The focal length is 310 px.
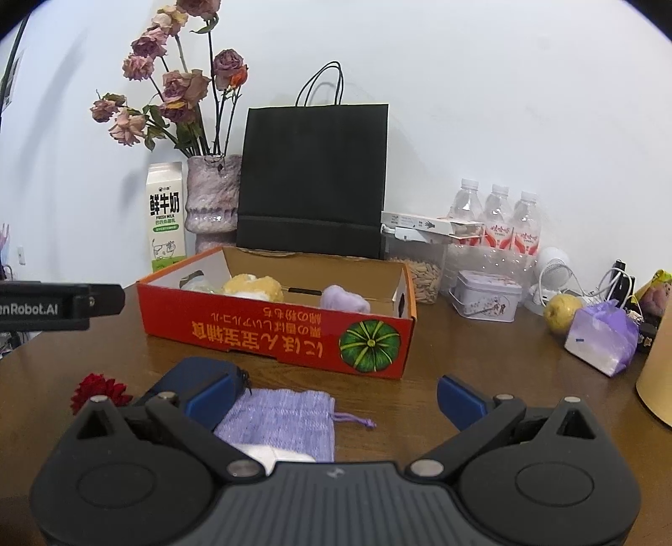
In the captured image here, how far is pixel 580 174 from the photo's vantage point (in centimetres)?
46.7

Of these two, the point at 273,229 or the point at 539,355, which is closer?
the point at 539,355

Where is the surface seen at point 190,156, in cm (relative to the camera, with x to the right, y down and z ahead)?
(-28.7, -28.8, 51.4)

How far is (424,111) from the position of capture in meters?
0.506

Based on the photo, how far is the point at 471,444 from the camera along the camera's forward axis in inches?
2.49

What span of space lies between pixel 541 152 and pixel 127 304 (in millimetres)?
830

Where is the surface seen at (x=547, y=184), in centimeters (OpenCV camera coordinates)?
(43.0, -24.2, 49.6)

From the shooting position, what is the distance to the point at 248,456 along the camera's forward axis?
60 millimetres

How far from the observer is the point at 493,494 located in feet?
0.145

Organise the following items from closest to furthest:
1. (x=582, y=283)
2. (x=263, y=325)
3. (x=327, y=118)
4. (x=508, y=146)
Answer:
1. (x=263, y=325)
2. (x=327, y=118)
3. (x=508, y=146)
4. (x=582, y=283)

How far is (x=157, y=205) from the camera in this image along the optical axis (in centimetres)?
49.7

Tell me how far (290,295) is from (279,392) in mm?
275

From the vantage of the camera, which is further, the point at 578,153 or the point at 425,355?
the point at 578,153

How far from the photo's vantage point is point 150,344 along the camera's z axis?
0.341 meters

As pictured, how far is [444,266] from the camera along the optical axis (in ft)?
1.811

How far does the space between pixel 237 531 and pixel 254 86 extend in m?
0.732

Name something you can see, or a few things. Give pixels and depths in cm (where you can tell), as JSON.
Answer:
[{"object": "lilac drawstring pouch", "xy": [286, 420], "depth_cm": 23.9}, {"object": "red cardboard box", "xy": [269, 336], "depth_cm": 31.9}, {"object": "dark blue case", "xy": [200, 370], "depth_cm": 25.4}, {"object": "yellow-white plush", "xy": [254, 288], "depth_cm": 38.3}, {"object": "red flower", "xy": [99, 391]}, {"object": "yellow fruit", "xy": [561, 311], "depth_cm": 41.0}]

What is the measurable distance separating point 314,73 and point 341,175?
0.898ft
